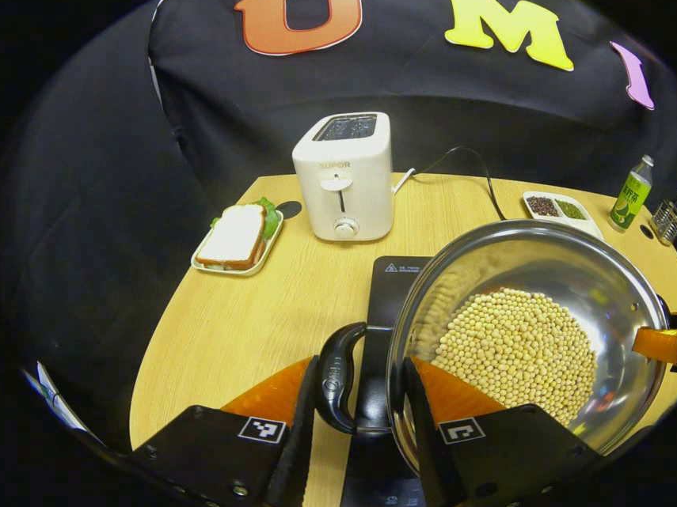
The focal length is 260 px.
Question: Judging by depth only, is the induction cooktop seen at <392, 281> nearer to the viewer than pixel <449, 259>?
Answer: no

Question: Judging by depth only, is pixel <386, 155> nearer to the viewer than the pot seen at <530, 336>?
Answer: no

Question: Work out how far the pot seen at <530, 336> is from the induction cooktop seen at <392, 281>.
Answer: 15.5 centimetres

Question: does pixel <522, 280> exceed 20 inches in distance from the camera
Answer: no

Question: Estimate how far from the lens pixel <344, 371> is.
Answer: 12.3 centimetres

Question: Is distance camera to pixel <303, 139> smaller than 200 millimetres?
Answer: no

